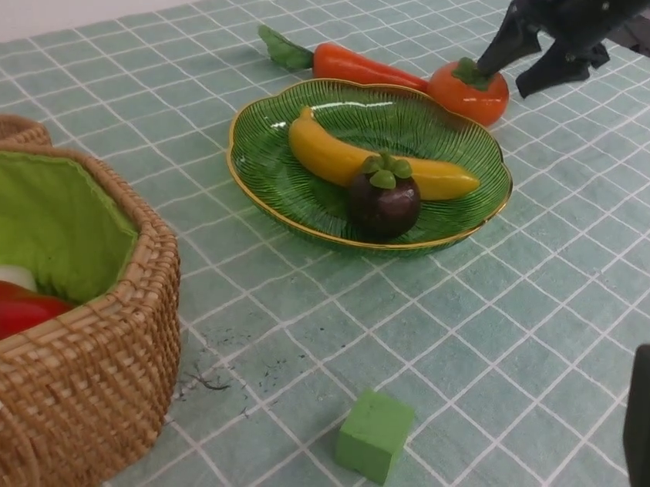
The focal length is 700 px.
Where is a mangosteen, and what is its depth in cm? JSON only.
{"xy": [385, 195], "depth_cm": 53.5}
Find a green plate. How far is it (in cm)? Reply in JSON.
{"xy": [385, 118], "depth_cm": 69.1}
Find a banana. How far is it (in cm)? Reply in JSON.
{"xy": [330, 156], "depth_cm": 58.9}
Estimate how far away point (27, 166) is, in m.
0.407
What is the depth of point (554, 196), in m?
0.691
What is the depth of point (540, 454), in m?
0.467
